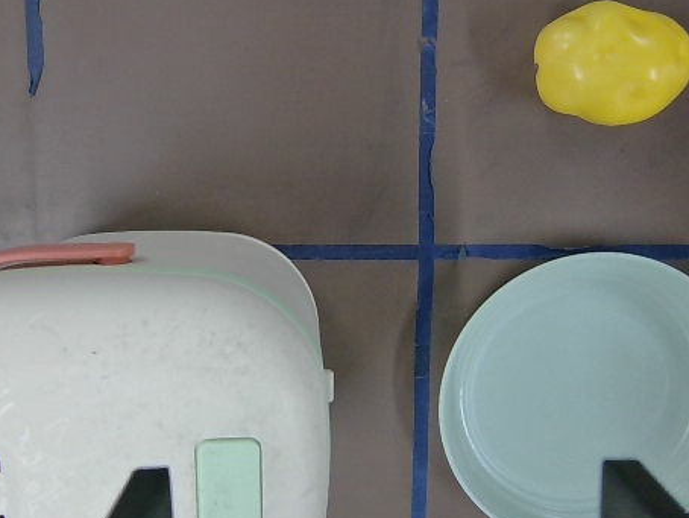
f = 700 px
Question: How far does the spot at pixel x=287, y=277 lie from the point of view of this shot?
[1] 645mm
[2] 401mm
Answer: 2

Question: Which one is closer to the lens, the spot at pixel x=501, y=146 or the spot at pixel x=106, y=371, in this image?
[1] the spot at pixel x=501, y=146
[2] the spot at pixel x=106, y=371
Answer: 2

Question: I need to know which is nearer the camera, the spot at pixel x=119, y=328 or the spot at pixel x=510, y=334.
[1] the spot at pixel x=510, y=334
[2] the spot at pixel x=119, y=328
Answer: 2

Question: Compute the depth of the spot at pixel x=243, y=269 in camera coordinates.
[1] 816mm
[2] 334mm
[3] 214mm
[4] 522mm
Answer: 2

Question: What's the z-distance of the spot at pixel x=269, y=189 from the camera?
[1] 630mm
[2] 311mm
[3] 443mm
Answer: 3

